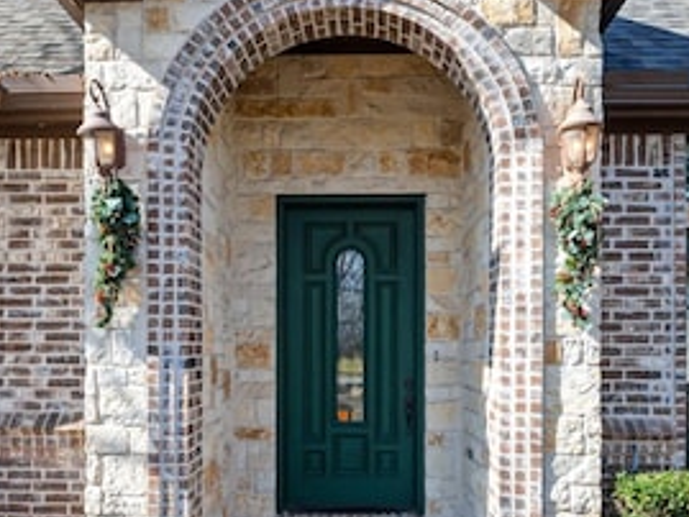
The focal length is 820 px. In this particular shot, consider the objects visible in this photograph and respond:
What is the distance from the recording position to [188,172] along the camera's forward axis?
17.4 ft

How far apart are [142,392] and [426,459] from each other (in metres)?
2.54

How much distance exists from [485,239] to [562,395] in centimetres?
123

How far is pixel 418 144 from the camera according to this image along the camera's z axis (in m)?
6.69

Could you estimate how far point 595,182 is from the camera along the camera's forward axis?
16.7 feet

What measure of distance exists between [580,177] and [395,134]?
2.01 meters

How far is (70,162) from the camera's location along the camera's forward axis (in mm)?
6257

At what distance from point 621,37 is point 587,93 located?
6.28 feet

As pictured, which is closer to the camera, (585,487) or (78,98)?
(585,487)

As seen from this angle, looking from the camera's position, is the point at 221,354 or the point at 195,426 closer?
the point at 195,426

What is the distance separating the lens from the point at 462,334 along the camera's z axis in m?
6.52

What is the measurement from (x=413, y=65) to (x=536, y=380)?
9.51ft

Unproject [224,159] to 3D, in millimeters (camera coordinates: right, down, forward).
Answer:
(-936, -756, 6414)

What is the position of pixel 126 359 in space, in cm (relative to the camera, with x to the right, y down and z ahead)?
(-138, 65, 517)

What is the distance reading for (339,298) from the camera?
6.79 metres

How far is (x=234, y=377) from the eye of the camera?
6.64 meters

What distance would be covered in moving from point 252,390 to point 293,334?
0.57 m

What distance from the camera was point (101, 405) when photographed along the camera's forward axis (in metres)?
5.16

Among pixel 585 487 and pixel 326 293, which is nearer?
pixel 585 487

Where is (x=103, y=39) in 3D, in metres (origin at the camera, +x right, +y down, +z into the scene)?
(-1.54, -1.39, 5.31)

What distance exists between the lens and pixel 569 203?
5020mm
